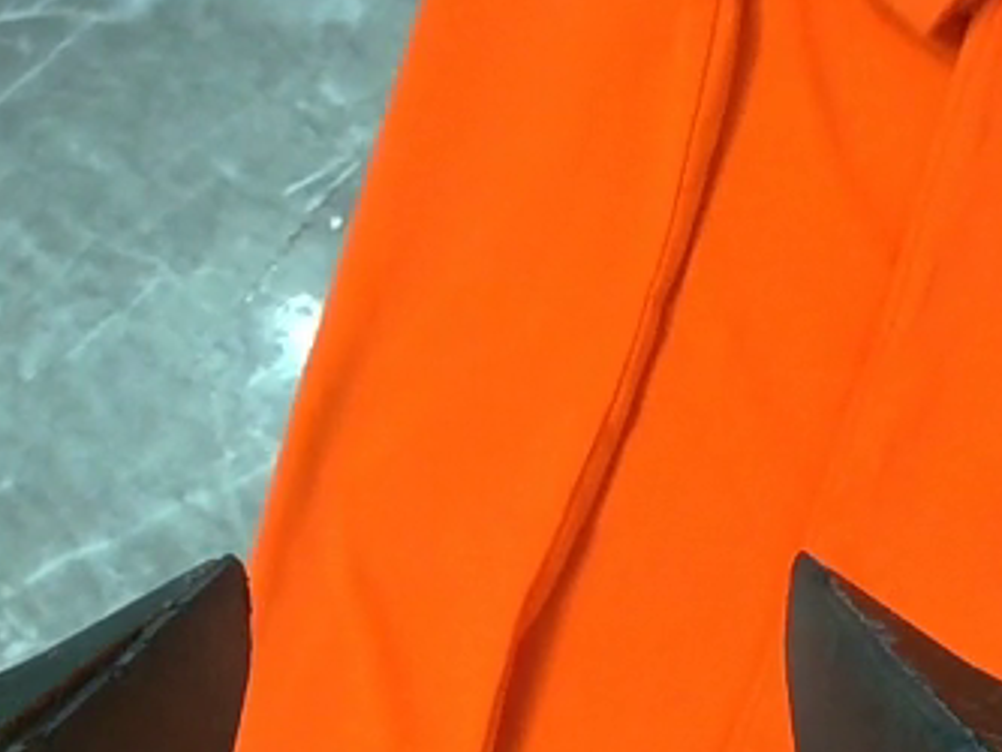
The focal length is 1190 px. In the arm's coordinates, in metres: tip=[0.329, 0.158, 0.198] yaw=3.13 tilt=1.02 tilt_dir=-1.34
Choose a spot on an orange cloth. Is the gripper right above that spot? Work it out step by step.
Orange cloth: pixel (813, 172)
Where the gripper would land: (784, 575)
Gap right in the image ≈ 0.011 m
Gap up in the image ≈ 0.109 m
Image right, in the arm's axes = (cos(yaw), sin(yaw)) = (cos(3.13), sin(3.13)) = (-1.000, 0.012)
Image up, in the arm's axes = (-sin(yaw), cos(yaw)) = (-0.012, -1.000)
Move = gap right × image right + gap up × image up = 0.011 × (-1.000, 0.012) + 0.109 × (-0.012, -1.000) = (-0.012, -0.109) m
New position = tip + move = (0.329, 0.158) + (-0.012, -0.109) = (0.317, 0.049) m
Length of the move = √((-0.012)² + (-0.109)²) = 0.110 m
Lined up (within 0.02 m)? 0.110 ≥ 0.02, so no
